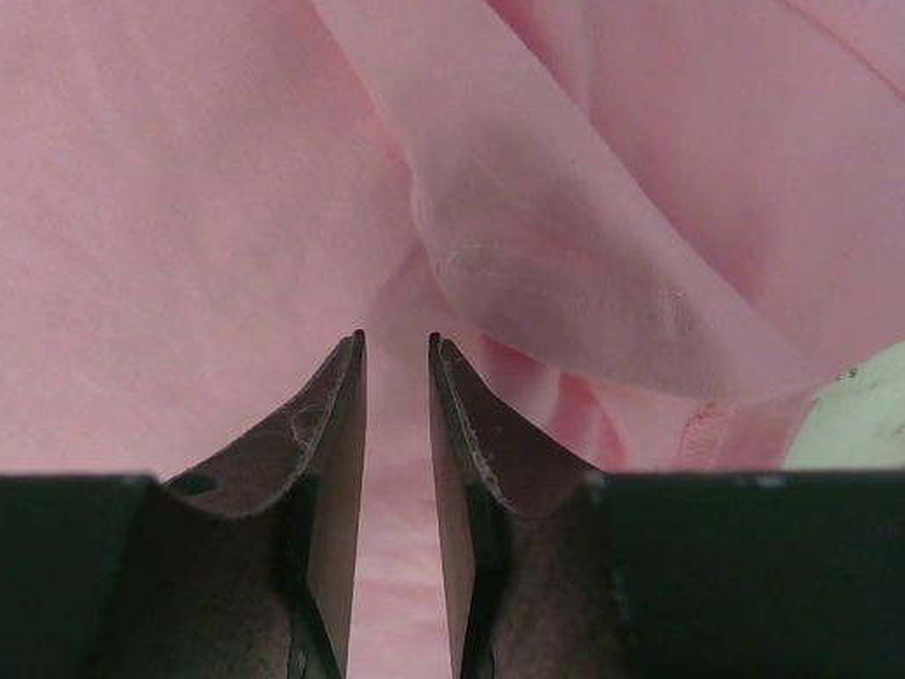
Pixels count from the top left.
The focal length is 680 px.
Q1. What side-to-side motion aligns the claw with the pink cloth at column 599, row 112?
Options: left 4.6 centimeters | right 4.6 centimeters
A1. right 4.6 centimeters

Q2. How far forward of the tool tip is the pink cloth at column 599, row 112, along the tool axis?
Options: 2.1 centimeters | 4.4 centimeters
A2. 4.4 centimeters

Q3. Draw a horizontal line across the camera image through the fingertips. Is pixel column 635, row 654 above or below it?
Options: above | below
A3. below

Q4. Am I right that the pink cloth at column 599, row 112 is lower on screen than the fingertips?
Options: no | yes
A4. no

